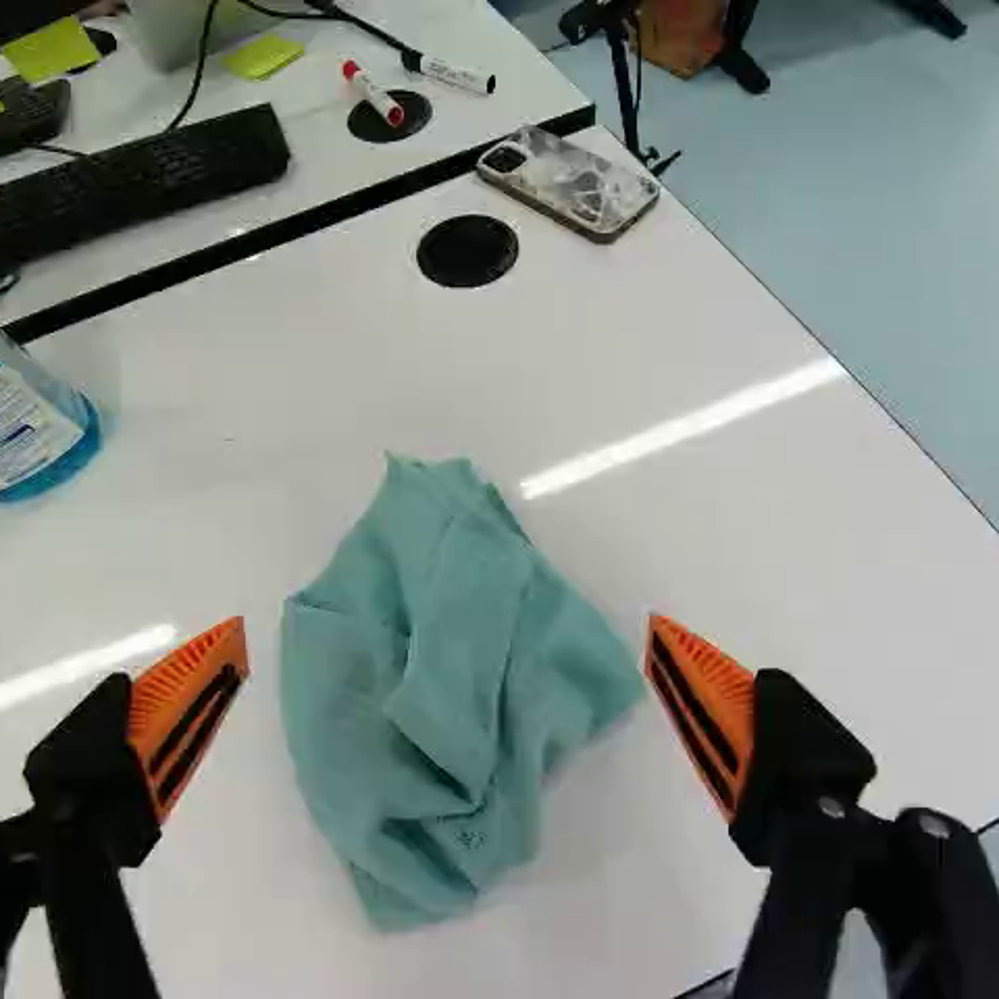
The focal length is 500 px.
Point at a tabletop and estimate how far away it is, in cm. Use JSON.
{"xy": [254, 831], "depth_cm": 26.4}
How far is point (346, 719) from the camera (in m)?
0.259
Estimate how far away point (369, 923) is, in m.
0.242
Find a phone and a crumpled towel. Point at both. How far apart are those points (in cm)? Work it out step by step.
Phone: at (571, 186), depth ≈ 44.5 cm
Crumpled towel: at (442, 696), depth ≈ 23.8 cm
Offset across the image ≈ 40.1 cm
Depth offset = 44.5 − 23.8 = 20.7 cm
Distance = √(offset across the image² + depth offset²) = √(40.1² + 20.7²) = 45.1 cm
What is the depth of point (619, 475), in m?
0.338
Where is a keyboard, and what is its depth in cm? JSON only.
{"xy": [88, 198], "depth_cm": 47.2}
